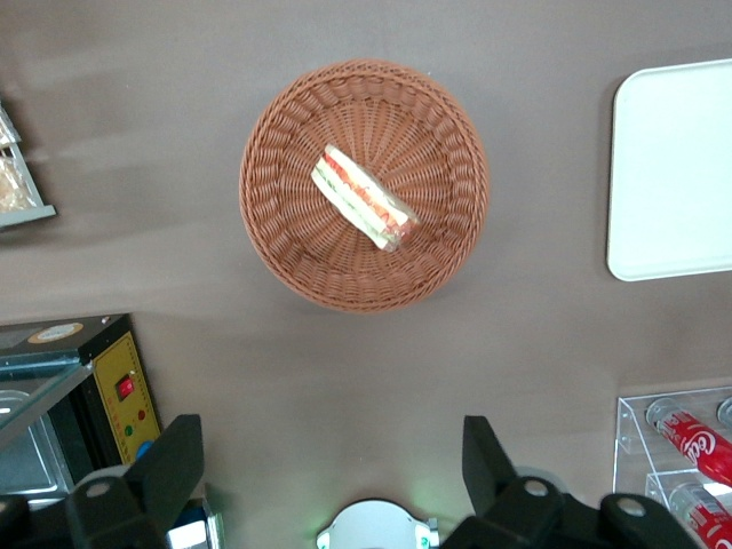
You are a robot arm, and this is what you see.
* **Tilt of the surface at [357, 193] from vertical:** 49 degrees
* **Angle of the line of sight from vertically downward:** 17 degrees
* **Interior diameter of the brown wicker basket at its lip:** 0.275 m
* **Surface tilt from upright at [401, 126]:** 86 degrees
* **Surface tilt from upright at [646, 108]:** 89 degrees
